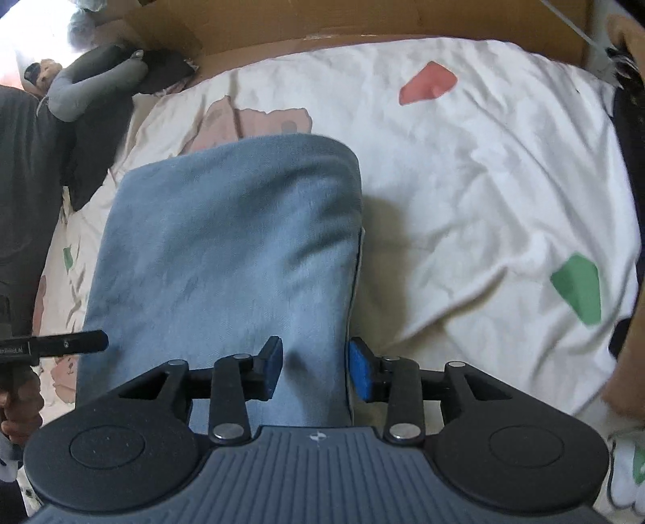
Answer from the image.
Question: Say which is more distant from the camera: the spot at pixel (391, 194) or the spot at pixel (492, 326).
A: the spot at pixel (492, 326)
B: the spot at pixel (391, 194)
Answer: B

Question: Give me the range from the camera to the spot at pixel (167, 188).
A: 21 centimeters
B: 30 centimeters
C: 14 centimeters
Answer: A

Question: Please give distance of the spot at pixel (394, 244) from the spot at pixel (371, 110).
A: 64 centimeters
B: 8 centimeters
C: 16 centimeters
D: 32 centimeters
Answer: C

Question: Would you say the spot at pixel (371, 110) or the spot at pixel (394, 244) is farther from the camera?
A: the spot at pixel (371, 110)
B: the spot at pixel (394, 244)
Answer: A

